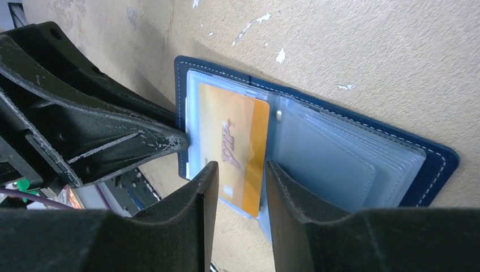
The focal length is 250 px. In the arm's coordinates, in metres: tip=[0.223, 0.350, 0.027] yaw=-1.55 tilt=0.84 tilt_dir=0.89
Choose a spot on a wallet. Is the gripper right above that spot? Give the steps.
Wallet: at (252, 122)
Spot straight below the gripper: (252, 159)
Error right in the picture ~ 0.000 m
Error up in the picture ~ 0.025 m
Picture right, in the arm's axes = (cos(yaw), sin(yaw)) = (cos(-1.55), sin(-1.55)) = (0.021, -1.000)
Picture up, in the arm's axes = (-sin(yaw), cos(yaw)) = (1.000, 0.021)
Move = error right * picture right + error up * picture up = 0.000 * (0.021, -1.000) + 0.025 * (1.000, 0.021) = (0.025, 0.001) m
New position = tip + move = (0.223, 0.350) + (0.025, 0.001) = (0.248, 0.351) m
Length of the move = sqrt(0.025**2 + 0.001**2) = 0.025 m
Lined up (within 0.02 m)? 0.025 >= 0.02, so no
